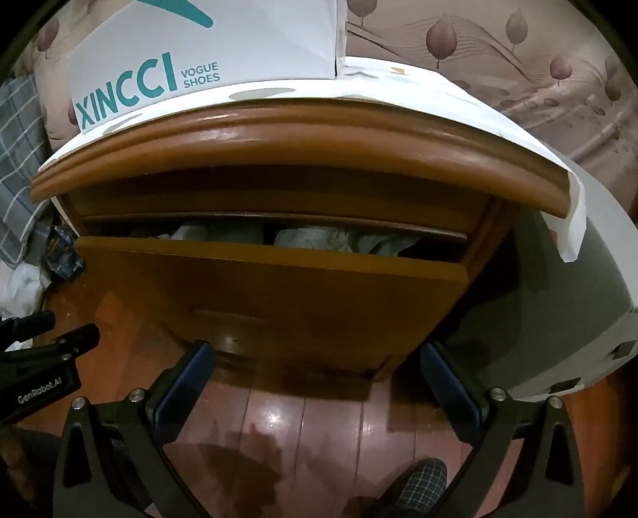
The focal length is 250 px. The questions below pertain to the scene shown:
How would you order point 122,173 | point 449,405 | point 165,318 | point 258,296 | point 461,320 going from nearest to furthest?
point 449,405 → point 122,173 → point 258,296 → point 165,318 → point 461,320

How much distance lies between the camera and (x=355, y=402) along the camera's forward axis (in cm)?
43.8

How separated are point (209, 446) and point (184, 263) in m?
0.423

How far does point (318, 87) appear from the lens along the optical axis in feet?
0.321

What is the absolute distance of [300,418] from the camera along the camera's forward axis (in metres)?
0.417

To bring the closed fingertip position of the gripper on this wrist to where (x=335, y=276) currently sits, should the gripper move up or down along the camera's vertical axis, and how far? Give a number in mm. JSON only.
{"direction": "up", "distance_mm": 34}

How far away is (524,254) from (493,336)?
114 mm

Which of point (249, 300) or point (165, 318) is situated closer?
point (249, 300)

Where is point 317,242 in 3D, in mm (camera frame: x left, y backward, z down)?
(0, -198, -23)

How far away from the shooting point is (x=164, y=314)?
0.261 m

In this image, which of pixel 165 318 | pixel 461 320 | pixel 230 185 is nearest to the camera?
pixel 230 185

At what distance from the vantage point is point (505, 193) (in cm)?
8.6

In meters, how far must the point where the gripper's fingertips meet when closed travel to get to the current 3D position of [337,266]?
0.047

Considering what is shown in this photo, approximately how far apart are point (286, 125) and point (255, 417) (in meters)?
0.488

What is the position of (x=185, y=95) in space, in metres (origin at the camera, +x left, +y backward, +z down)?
(0.100, -0.131, -0.134)

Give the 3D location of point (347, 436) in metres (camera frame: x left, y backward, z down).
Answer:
(-0.057, -0.394, 0.316)

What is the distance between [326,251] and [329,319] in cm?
7.4

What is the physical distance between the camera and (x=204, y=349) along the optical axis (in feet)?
0.312

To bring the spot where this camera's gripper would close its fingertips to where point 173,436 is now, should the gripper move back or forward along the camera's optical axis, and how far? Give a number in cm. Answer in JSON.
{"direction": "back", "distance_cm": 6.8}

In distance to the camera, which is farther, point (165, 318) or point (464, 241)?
point (165, 318)

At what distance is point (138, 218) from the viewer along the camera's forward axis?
173mm

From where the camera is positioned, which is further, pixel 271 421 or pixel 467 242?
pixel 271 421

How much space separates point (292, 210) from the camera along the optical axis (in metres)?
0.157

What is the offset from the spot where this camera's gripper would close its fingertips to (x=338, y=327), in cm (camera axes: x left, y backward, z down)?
(-1.9, -9.1, 1.4)

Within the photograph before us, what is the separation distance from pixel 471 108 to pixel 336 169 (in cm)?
10.7

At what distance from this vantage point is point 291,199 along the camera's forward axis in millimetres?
151

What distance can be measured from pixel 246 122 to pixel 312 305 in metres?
0.139
